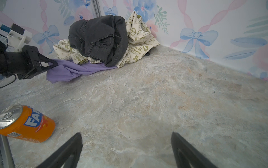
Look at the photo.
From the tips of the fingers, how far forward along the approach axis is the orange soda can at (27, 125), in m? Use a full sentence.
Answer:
Along the gripper's pointing direction, the orange soda can at (27, 125) lies ahead of the fingertips by 0.096 meters.
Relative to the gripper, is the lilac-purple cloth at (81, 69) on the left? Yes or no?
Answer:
Yes
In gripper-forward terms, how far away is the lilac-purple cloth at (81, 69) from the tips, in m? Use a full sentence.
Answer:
The forward distance from the fingertips along the approach axis to the lilac-purple cloth at (81, 69) is 0.330 meters.
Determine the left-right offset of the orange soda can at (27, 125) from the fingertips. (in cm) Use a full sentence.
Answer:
Measured sideways from the fingers, the position of the orange soda can at (27, 125) is 23.0 centimeters left.
